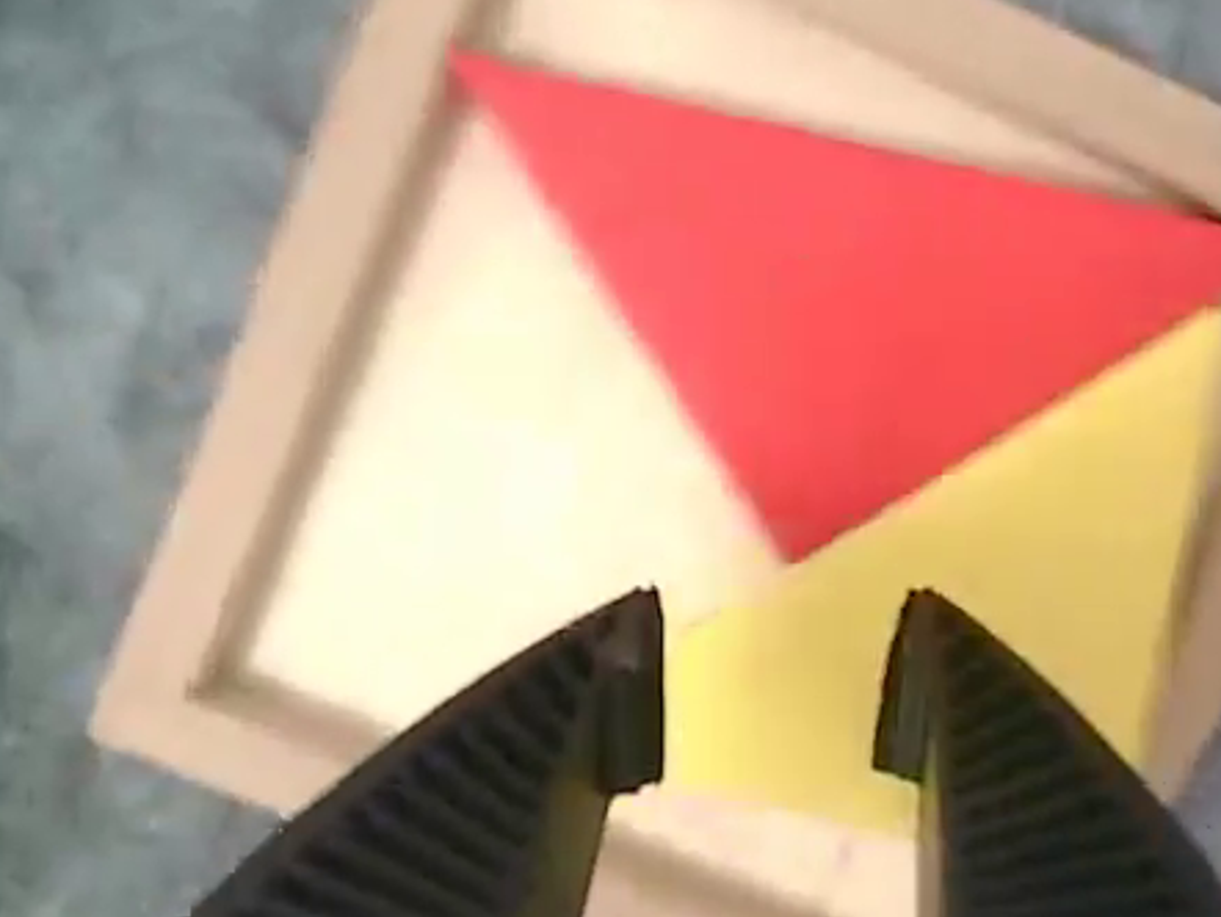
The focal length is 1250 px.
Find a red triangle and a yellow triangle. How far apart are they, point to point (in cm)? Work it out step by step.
Red triangle: pixel (860, 324), depth ≈ 14.6 cm
Yellow triangle: pixel (1053, 531), depth ≈ 14.9 cm
Gap across the image ≈ 3.4 cm
Depth gap = 14.9 - 14.6 = 0.3 cm
Straight-line distance = √(gap across the image² + depth gap²) = √(3.4² + 0.3²) = 3.4 cm
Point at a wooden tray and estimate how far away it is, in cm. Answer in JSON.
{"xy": [330, 277], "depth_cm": 14.2}
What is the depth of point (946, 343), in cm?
14.6
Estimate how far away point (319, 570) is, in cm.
15.5
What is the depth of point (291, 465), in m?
0.15
